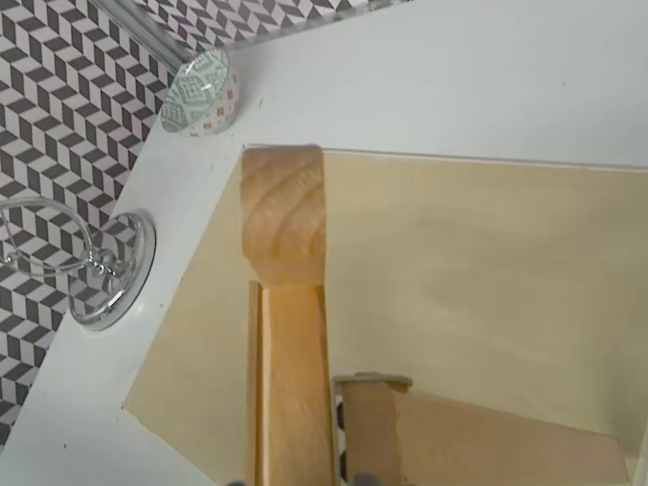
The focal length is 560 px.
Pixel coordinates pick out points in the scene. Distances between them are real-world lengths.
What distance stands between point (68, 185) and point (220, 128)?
0.922 feet

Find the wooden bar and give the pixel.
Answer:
(293,362)

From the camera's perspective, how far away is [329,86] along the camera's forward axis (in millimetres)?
590

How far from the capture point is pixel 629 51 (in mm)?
424

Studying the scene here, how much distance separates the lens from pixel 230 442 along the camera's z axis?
0.454 metres

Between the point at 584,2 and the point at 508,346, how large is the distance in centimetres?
26.5

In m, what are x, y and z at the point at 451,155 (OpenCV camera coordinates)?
(0.100, -0.068, 0.469)

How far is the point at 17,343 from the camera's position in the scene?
731 millimetres

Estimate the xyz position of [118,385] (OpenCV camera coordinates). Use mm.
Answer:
(-212, 134, 564)

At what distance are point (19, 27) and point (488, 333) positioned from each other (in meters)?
0.681

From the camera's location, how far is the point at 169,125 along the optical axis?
667 mm

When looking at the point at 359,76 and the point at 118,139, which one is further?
the point at 118,139

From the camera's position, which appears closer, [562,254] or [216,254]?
[562,254]

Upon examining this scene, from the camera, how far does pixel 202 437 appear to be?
18.56 inches

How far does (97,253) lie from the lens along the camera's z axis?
656mm

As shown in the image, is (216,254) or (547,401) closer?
(547,401)

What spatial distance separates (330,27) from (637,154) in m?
0.350

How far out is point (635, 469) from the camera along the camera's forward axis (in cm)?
32.3
